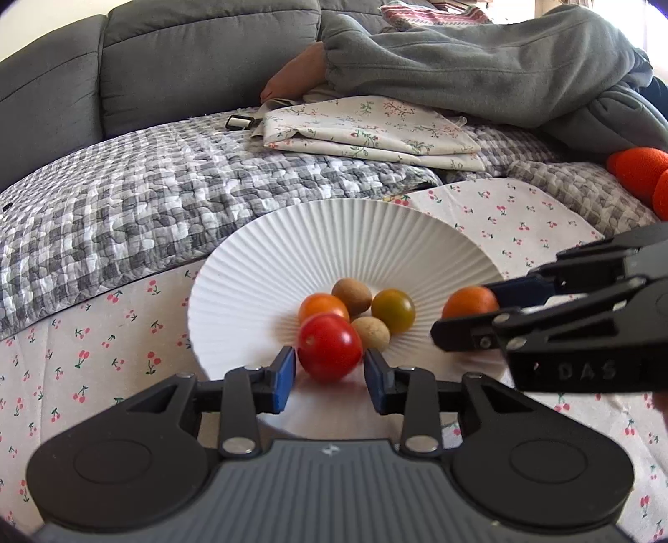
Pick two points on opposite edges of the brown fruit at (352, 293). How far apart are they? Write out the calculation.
Physical size ≈ 2.9 cm
Endpoints: (340, 279), (366, 311)
Size in the image = sqrt((366 - 340)^2 + (311 - 279)^2) = 41 px
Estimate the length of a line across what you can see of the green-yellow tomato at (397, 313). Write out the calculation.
Physical size ≈ 3.2 cm
Endpoints: (378, 292), (411, 327)
Size in the image = sqrt((411 - 378)^2 + (327 - 292)^2) = 48 px
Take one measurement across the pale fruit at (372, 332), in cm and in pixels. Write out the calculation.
Physical size ≈ 2.5 cm
Endpoints: (363, 316), (382, 351)
Size in the image = sqrt((382 - 363)^2 + (351 - 316)^2) = 40 px
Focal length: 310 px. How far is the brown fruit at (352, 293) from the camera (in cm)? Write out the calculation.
Distance = focal length * physical size / size in the image = 310 * 2.9 / 41 = 21.9 cm
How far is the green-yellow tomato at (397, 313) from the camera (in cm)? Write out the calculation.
Distance = focal length * physical size / size in the image = 310 * 3.2 / 48 = 20.7 cm
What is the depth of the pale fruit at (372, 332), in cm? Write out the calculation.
Distance = focal length * physical size / size in the image = 310 * 2.5 / 40 = 19.4 cm
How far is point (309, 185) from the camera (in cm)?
31.6
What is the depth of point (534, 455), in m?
0.048
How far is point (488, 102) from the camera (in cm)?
42.6
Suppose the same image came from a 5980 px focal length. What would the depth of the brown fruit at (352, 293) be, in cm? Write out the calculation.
Distance = focal length * physical size / size in the image = 5980 * 2.9 / 41 = 423.0 cm
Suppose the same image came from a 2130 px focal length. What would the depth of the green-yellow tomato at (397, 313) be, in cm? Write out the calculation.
Distance = focal length * physical size / size in the image = 2130 * 3.2 / 48 = 142.0 cm
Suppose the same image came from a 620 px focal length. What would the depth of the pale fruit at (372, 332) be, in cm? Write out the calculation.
Distance = focal length * physical size / size in the image = 620 * 2.5 / 40 = 38.8 cm
